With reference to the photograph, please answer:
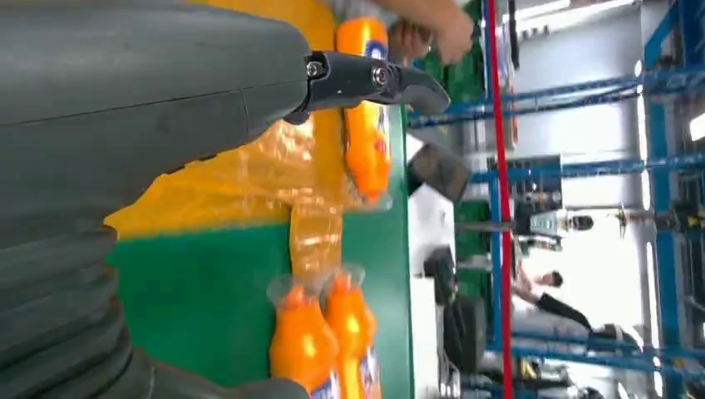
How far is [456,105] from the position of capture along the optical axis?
2.716m

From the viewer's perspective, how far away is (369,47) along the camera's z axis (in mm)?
582

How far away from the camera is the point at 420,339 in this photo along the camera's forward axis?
0.893 meters

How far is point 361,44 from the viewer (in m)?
0.579

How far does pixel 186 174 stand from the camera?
1.072 ft

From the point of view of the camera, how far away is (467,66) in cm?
274.8
